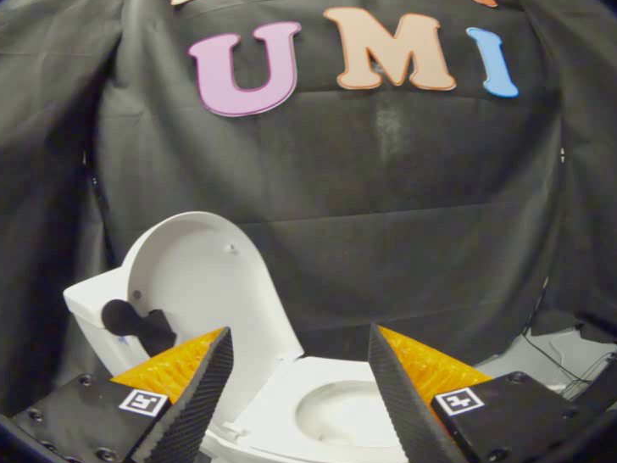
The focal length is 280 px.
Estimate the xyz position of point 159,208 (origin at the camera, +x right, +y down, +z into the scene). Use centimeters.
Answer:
(-40.5, -7.1, 67.9)

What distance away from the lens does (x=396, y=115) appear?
0.627 metres

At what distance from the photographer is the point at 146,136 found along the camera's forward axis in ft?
2.083

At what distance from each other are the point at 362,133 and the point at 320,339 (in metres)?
0.679

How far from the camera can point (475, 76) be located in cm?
58.0

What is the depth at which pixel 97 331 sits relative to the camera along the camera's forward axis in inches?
9.99

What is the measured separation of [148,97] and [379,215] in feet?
2.498

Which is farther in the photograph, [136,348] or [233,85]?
[233,85]

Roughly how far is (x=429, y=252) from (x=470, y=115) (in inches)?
18.56

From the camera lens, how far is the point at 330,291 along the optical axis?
0.752m

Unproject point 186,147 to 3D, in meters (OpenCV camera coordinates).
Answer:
(-0.322, -0.252, 0.655)

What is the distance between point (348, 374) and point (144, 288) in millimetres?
401

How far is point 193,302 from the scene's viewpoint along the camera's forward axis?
0.391 metres

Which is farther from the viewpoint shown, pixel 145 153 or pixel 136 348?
pixel 145 153

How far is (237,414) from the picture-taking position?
0.348 meters

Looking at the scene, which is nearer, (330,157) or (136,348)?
(136,348)

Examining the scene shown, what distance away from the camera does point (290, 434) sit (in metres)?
0.319
